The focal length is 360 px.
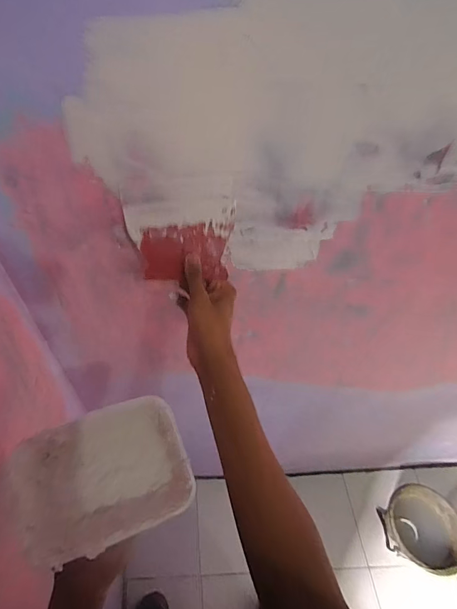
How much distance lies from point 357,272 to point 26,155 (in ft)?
1.448

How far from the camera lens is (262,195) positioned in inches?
15.73

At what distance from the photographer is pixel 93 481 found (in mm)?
434

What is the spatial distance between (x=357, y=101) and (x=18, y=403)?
53.8 cm

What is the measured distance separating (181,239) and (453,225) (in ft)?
1.106

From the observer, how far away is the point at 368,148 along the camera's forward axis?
0.362 metres

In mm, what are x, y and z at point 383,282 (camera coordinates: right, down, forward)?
(222, -39, 565)

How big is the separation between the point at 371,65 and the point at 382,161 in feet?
0.346

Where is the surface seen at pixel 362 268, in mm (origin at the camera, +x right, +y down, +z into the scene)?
(181, -57, 528)

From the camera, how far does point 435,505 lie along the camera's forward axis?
1.540m

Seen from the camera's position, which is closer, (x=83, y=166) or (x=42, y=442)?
(x=83, y=166)

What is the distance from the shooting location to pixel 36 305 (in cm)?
50.9

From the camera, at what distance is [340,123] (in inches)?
13.22

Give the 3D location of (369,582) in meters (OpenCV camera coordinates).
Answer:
(0.482, 0.967, 1.529)

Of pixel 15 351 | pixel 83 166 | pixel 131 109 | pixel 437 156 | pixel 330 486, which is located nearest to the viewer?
pixel 131 109

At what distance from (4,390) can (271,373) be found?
1.584ft

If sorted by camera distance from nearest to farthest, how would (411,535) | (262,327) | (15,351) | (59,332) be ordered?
(15,351) → (59,332) → (262,327) → (411,535)

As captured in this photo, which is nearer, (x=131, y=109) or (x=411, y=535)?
(x=131, y=109)

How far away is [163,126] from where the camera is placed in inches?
12.24

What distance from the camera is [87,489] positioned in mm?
431

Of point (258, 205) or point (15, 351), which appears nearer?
point (258, 205)

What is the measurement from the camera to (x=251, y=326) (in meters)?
0.640

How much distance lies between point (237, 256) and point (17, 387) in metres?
0.344
